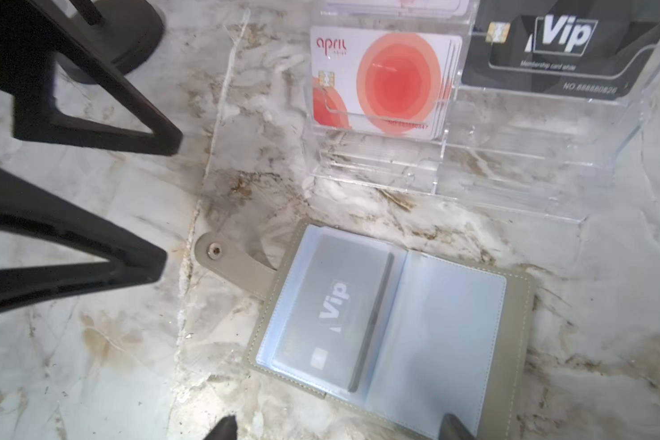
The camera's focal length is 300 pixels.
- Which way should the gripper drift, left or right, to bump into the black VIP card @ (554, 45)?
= right
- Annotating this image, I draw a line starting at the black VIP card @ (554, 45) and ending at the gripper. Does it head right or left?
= left
